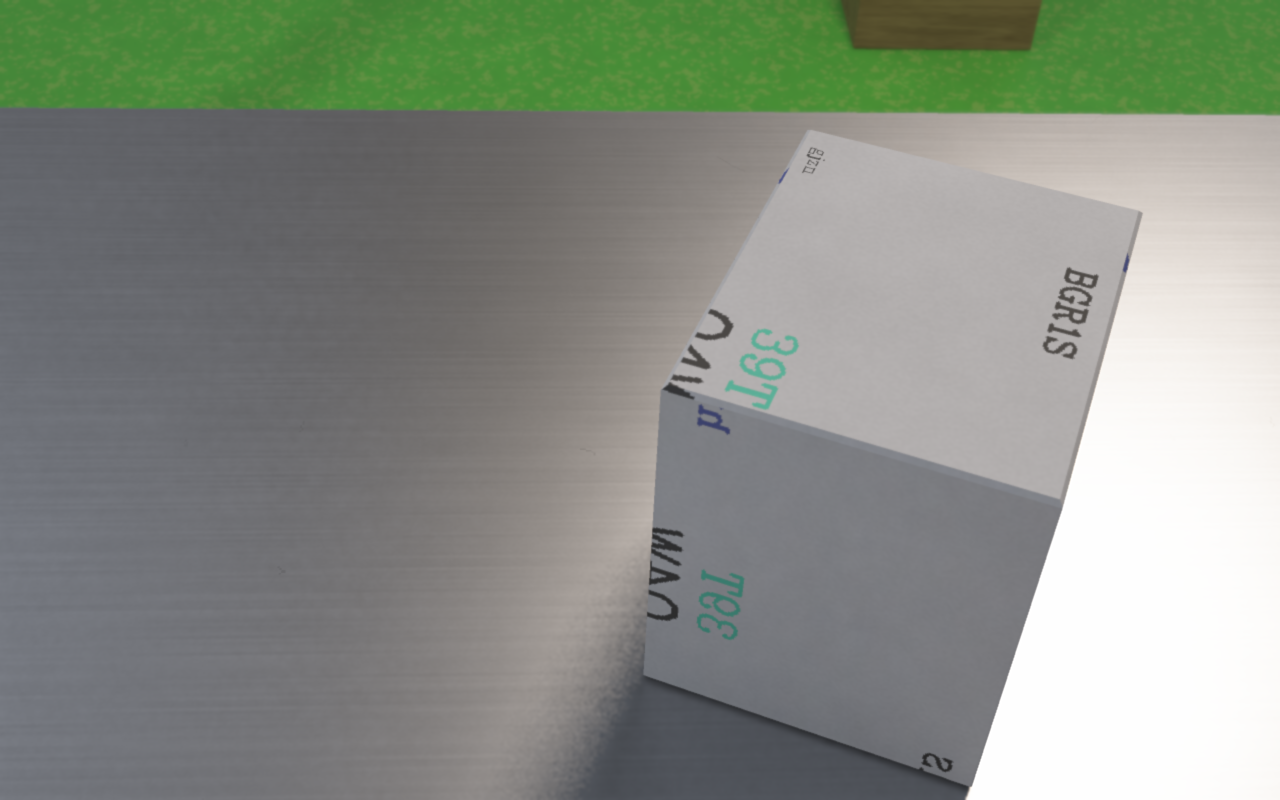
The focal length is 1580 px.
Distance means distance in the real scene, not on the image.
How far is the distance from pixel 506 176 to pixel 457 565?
12.3 cm

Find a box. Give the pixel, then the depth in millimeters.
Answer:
(879, 447), 224 millimeters

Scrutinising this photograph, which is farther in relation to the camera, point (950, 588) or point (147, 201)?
point (147, 201)

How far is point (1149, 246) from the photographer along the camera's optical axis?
37.5cm

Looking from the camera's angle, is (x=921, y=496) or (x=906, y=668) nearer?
(x=921, y=496)

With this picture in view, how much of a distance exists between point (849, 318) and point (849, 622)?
4.8cm

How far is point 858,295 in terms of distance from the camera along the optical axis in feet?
0.812

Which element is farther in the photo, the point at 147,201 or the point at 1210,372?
the point at 147,201

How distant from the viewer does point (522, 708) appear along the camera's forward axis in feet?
0.900

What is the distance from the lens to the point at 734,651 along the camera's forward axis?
265 millimetres

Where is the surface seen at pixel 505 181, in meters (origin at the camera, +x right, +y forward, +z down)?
(-0.033, 0.385, -0.053)

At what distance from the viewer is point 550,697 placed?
0.907 ft

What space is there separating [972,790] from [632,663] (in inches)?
2.45

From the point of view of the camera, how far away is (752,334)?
240mm

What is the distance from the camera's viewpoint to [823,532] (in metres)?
0.238

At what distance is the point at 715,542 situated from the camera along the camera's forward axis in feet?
0.817

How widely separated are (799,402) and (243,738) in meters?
0.113

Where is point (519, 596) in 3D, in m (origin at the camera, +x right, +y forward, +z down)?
(-0.022, 0.292, 0.036)
